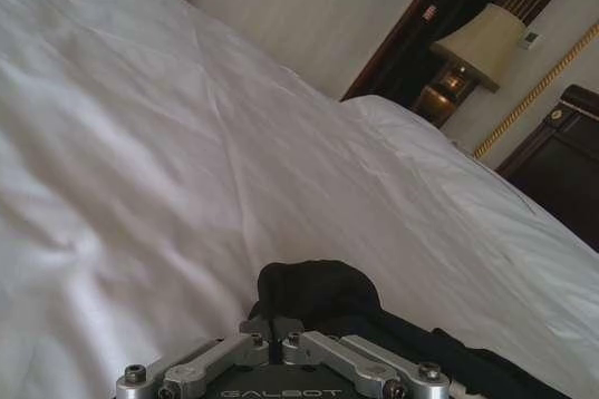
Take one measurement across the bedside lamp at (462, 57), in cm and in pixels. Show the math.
True size ≈ 32.3 cm
Edge pixels: (447, 35), (481, 84)
Size in pixels = √((481 − 447)² + (84 − 35)²) = 60 px
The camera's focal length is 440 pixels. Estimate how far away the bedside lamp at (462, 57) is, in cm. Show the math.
Distance = focal length × true size / size in pixels = 440 × 32.3 / 60 = 236.9 cm
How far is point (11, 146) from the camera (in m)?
0.279
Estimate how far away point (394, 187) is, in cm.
82.4
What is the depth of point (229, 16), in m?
3.189
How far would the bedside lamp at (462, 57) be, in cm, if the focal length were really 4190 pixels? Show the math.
Distance = focal length × true size / size in pixels = 4190 × 32.3 / 60 = 2255.6 cm
